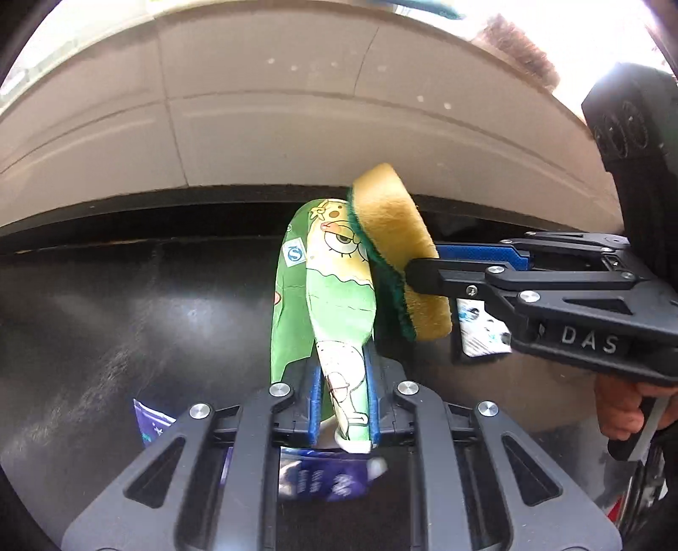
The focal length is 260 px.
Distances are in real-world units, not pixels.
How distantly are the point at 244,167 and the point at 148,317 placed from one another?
0.426ft

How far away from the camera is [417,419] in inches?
2.51

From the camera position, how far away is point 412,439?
0.215ft

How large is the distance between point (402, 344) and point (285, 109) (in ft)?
0.575

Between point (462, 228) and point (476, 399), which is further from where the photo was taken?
point (462, 228)

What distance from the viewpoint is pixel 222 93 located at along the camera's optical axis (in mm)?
109

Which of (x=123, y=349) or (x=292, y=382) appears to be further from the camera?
(x=123, y=349)

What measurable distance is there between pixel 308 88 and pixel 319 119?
0.022 metres

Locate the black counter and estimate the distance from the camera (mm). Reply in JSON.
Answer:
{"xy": [127, 318], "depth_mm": 148}

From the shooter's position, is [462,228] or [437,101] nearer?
[437,101]

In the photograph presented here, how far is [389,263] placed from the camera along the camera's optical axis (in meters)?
0.124

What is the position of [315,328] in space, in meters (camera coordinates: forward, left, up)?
(0.102, 0.010, -0.021)

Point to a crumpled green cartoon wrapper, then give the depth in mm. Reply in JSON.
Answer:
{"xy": [335, 297], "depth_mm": 112}

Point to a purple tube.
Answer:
(322, 479)

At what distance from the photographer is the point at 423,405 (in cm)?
6.9

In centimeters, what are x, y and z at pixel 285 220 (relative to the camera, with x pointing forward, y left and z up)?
(19.3, 4.2, 4.3)

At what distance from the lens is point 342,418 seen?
3.23 inches

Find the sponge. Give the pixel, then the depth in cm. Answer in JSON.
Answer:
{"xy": [398, 250], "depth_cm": 11.7}

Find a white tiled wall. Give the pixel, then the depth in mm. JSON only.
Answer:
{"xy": [254, 127], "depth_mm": 136}

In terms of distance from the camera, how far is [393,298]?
0.142m

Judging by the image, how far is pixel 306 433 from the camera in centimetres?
6.5

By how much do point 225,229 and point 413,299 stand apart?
150 mm
